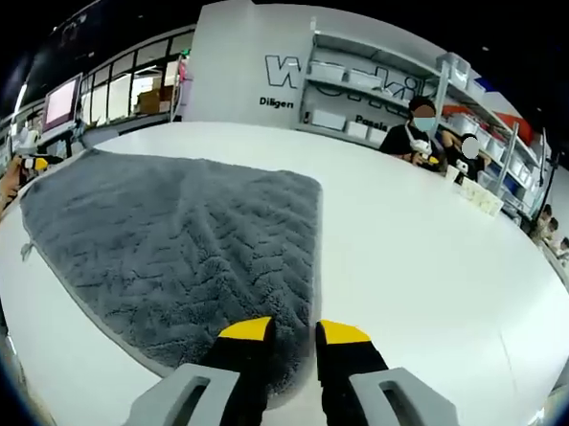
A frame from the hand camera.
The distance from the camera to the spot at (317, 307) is 132 millimeters.
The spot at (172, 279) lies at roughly 128 millimeters from the camera.
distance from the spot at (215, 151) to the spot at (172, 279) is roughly 392 millimeters
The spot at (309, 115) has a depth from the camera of 2373 millimeters.
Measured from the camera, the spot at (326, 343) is 77 millimeters away.
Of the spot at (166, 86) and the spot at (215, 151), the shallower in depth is the spot at (215, 151).
